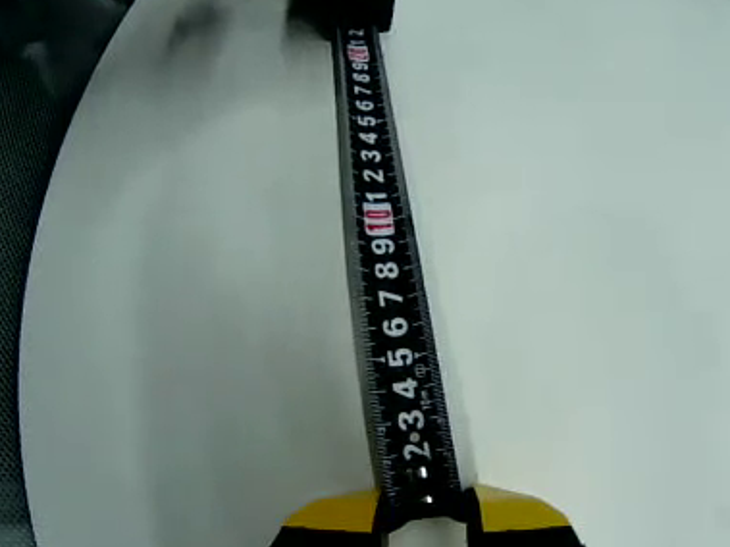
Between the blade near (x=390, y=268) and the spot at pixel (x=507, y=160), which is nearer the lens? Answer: The blade near (x=390, y=268).
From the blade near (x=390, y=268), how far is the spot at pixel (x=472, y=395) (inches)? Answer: 2.0 inches.
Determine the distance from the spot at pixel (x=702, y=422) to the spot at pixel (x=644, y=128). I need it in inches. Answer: 5.6 inches.
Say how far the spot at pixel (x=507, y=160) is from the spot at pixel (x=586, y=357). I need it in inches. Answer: 3.4 inches.
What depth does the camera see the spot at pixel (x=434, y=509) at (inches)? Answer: 4.1 inches.
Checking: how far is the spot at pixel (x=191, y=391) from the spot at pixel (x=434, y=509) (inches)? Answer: 3.9 inches.
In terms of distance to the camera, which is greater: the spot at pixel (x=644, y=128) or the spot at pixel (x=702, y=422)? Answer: The spot at pixel (x=644, y=128).
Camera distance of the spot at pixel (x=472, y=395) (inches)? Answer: 5.1 inches.
